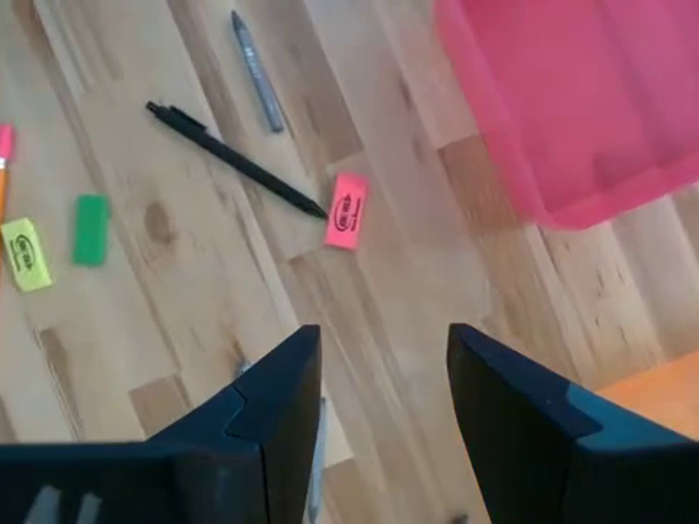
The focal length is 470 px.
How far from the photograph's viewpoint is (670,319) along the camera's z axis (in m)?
0.32

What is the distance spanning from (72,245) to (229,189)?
11.8 centimetres

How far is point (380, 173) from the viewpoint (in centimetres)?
32.3

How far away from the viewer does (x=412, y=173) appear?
0.32 m

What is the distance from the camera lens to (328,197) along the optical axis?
12.75 inches

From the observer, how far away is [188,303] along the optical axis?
327 millimetres

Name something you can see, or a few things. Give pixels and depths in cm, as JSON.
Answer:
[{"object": "green eraser", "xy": [92, 230], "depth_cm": 32.6}, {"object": "yellow eraser", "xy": [24, 251], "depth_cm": 32.7}, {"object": "pink eraser", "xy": [347, 208], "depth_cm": 31.9}, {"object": "black pen", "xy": [235, 157], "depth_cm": 32.1}, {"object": "grey crayon", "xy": [258, 72], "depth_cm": 31.9}]

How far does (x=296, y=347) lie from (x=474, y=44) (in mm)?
298

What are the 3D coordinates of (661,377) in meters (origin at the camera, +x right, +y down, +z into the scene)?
(0.213, 0.079, 0.321)

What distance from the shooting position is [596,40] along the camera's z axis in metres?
0.32

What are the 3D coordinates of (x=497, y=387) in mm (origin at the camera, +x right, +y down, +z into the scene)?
(25, 21, 80)

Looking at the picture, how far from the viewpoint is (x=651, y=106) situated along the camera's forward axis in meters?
0.32

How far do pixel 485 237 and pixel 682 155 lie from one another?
5.65 inches

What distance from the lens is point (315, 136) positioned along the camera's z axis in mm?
323

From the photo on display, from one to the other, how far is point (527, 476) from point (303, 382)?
0.122 feet
